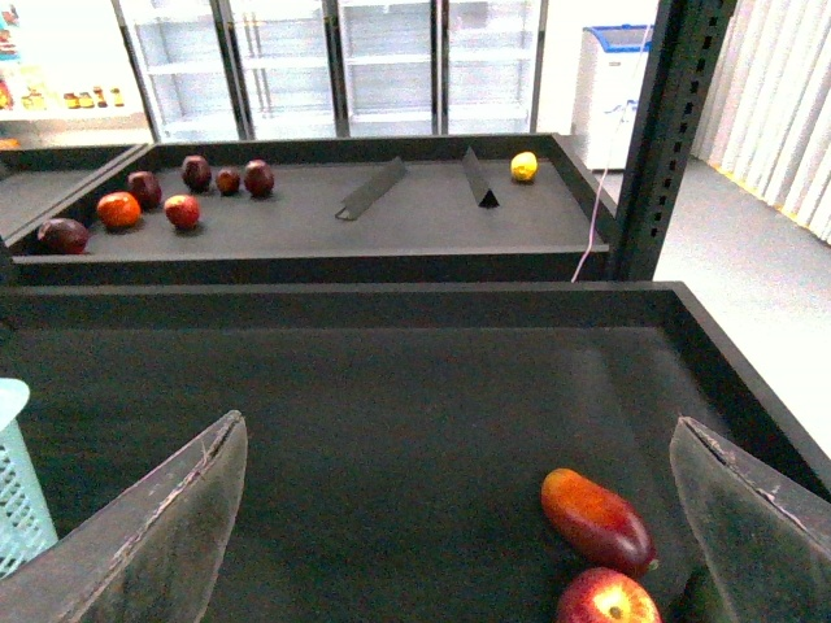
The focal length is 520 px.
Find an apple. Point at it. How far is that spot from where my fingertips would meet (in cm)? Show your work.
Where the fingertips would meet: at (456, 433), depth ≈ 10.0 cm
Apple: at (604, 600), depth ≈ 39.8 cm
Forward = object depth - fingertip depth = 39.8 - 10.0 = 29.8 cm
Right of the fingertips ≈ 13.9 cm
Down from the fingertips ≈ 19.7 cm
Straight-line distance = √(forward² + right² + down²) = √(29.8² + 13.9² + 19.7²) = 38.3 cm
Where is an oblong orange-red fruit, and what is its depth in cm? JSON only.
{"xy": [599, 521], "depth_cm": 47.3}
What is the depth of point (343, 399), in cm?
69.6
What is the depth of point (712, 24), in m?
0.606
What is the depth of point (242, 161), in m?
1.516
